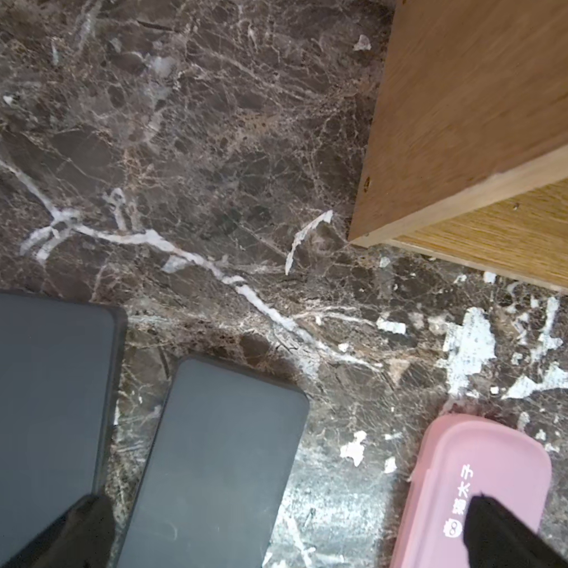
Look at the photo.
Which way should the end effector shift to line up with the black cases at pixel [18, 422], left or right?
Left
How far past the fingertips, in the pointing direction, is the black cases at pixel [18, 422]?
64mm
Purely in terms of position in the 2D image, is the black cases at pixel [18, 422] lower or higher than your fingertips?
Higher
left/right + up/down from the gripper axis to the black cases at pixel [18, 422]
Left: 119mm; down: 31mm
